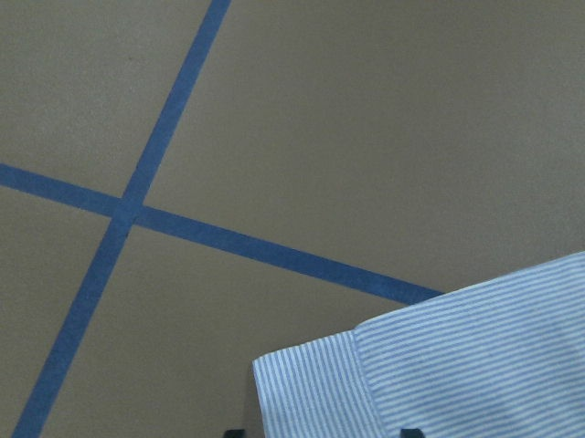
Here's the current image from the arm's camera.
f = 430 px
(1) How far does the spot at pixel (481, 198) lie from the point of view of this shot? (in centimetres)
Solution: 20.6 cm or so.
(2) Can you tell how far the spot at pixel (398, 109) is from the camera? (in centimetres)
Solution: 22.0 cm or so.
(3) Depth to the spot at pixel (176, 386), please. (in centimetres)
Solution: Estimated at 17.2 cm.
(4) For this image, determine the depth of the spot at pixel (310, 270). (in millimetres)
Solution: Looks like 190 mm.
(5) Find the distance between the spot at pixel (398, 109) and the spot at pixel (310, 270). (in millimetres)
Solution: 97 mm
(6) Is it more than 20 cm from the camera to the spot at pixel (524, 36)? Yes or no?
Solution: Yes.
